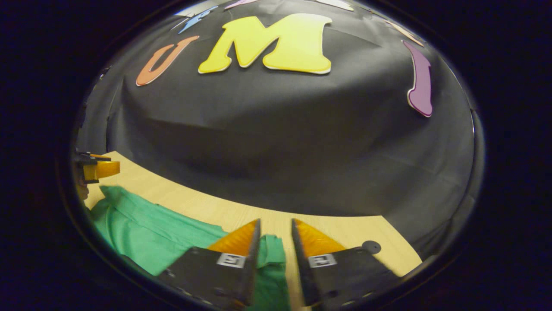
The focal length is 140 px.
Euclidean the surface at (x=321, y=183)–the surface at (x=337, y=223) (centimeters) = 13.0
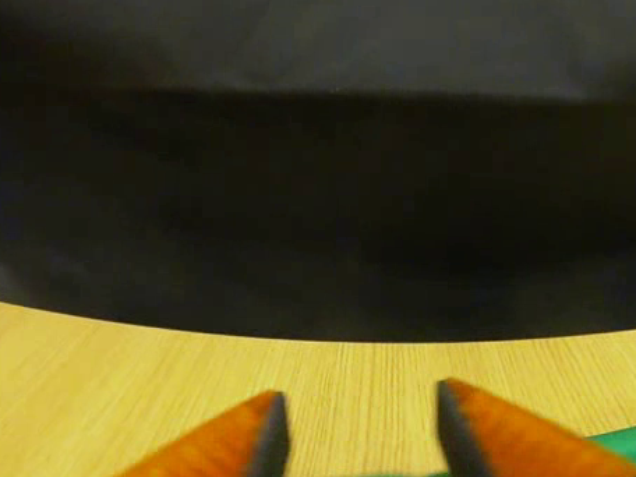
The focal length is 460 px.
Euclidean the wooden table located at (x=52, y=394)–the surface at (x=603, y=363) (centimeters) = 29.3
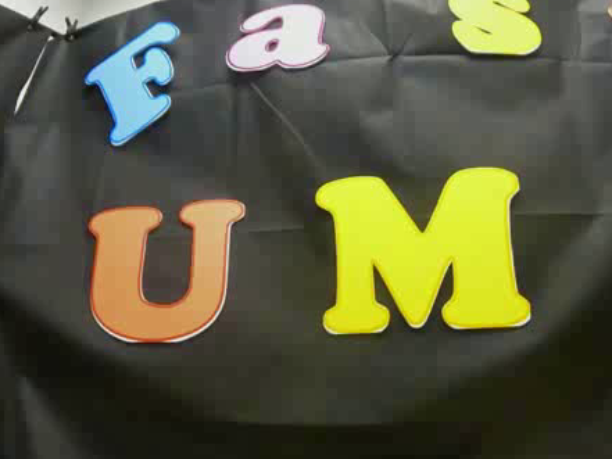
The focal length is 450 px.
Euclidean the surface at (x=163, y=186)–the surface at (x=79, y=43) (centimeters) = 60.8
